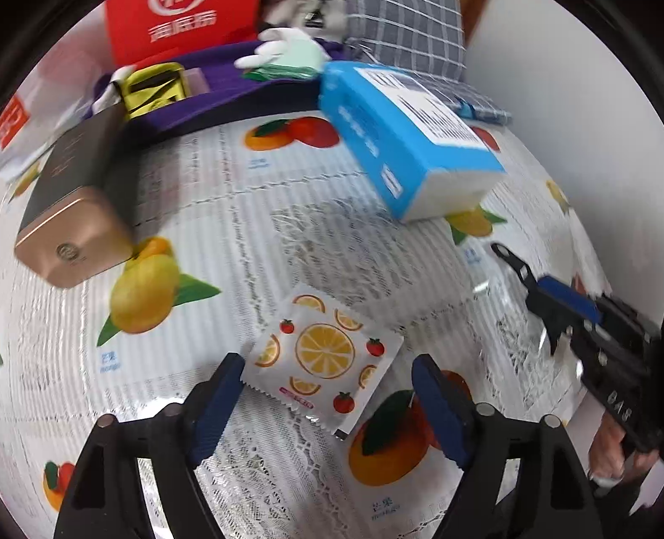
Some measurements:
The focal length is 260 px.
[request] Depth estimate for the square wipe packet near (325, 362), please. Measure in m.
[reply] 0.124
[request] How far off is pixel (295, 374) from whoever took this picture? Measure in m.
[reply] 0.119
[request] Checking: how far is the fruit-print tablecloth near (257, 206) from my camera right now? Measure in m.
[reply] 0.162
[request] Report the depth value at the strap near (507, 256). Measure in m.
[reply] 0.148
